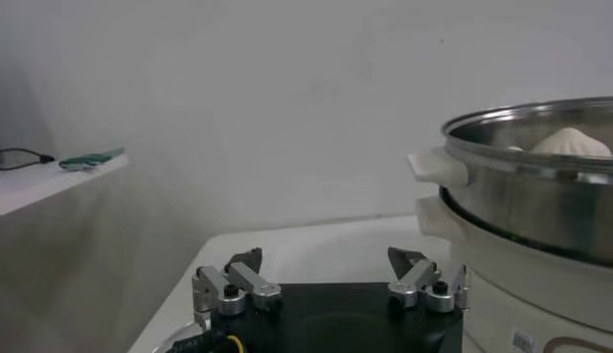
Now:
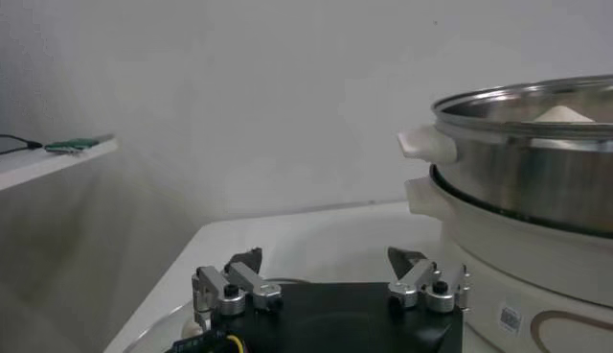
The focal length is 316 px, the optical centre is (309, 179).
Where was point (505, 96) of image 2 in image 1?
[513, 115]
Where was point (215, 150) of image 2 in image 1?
[223, 163]
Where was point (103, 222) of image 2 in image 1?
[112, 233]
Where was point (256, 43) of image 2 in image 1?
[265, 59]
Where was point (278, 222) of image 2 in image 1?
[285, 234]
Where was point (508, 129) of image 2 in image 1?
[518, 159]
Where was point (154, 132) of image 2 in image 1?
[164, 146]
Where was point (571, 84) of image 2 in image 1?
[578, 104]
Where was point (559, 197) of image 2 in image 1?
[571, 226]
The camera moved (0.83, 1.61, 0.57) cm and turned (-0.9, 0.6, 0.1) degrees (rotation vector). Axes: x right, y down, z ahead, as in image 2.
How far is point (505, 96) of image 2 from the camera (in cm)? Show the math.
Same point in image 1: (513, 115)
Lens distortion: small
Without the rotation = (513, 115) rotated by (0.9, -0.6, -0.1) degrees = (509, 110)
Disparity in y = 110 − 96 = 14 px
Pixels from centre = 110 − 179 = -69 px
Depth = (focal length × move down − pixels from centre × move ahead) ÷ disparity = (316 × 1.61 − (-69) × 0.57) ÷ 14 = (508.76 − (-39.33)) ÷ 14 = 548.09 ÷ 14 = 39.1 cm
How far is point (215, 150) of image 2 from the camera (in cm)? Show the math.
Same point in image 1: (223, 163)
Lens distortion: small
Without the rotation = (223, 163) rotated by (0.9, -0.6, -0.1) degrees = (219, 158)
Disparity in y = 158 − 150 = 8 px, too small to triangulate
Estimated depth ≈ 63.2 cm
